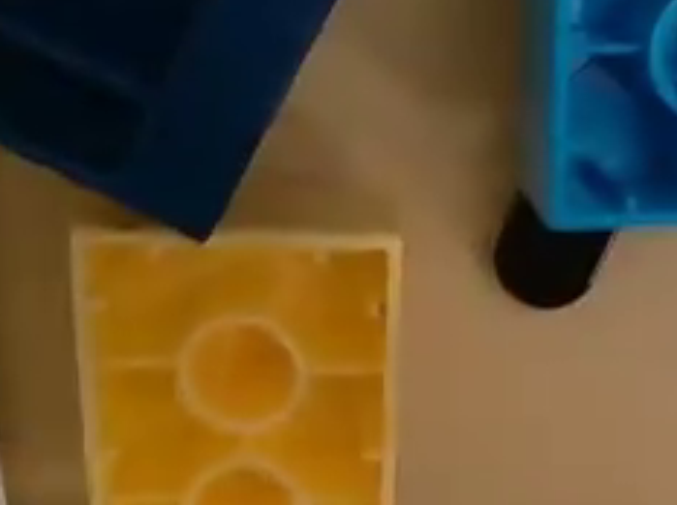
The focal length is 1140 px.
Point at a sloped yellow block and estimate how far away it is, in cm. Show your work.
Position in the image: (236, 352)
Edges: (88, 435), (393, 440)
Size in the image = sqrt((393 - 88)**2 + (440 - 435)**2) = 305 px
Physical size ~ 3.2 cm
Distance = focal length * physical size / size in the image = 1140 * 3.2 / 305 = 12.0 cm
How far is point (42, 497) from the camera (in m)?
0.145
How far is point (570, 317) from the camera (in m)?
0.142
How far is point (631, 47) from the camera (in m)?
0.104
